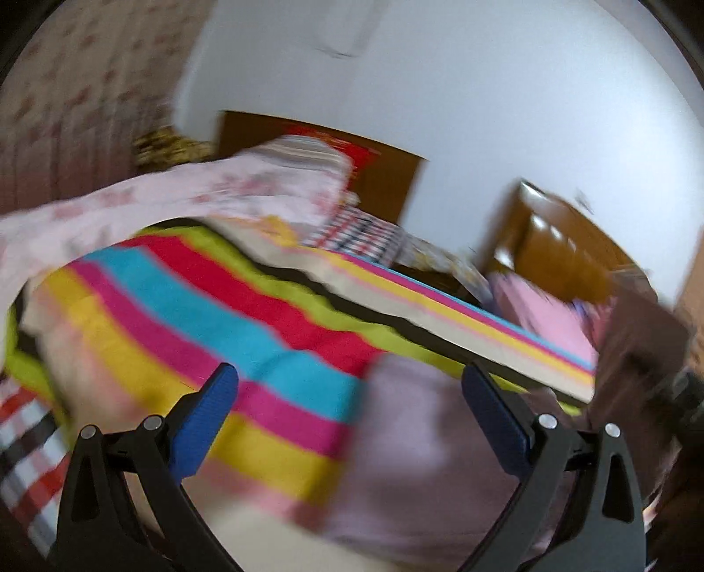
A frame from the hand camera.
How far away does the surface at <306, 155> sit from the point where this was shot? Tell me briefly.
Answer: It's about 1.24m away.
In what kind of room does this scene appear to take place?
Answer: A bedroom
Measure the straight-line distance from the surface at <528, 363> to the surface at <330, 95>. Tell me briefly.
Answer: Looks like 1.72m.
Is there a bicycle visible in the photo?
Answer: No, there is no bicycle visible in the photo.
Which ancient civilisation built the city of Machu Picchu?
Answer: The Inca civilisation
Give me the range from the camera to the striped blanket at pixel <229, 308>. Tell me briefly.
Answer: Close to 0.28m.
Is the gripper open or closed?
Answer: The gripper is open.
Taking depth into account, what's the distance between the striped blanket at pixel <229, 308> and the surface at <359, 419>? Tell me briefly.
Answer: 0.18m or so.
